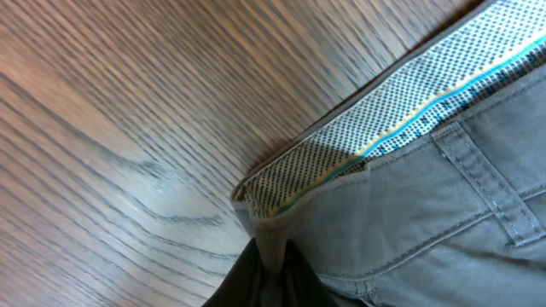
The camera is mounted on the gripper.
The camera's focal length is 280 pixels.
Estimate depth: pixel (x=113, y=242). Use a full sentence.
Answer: Seen from the camera, pixel (x=113, y=242) lies at a depth of 13.5 centimetres.
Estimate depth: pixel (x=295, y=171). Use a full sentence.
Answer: Seen from the camera, pixel (x=295, y=171) lies at a depth of 11.8 centimetres.
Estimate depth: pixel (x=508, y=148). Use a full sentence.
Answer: Seen from the camera, pixel (x=508, y=148) lies at a depth of 11.2 centimetres.
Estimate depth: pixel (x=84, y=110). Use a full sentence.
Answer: Seen from the camera, pixel (x=84, y=110) lies at a depth of 11.6 centimetres.
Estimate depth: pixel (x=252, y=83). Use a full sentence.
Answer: Seen from the camera, pixel (x=252, y=83) lies at a depth of 11.2 centimetres.
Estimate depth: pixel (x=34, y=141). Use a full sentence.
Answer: Seen from the camera, pixel (x=34, y=141) lies at a depth of 12.1 centimetres.
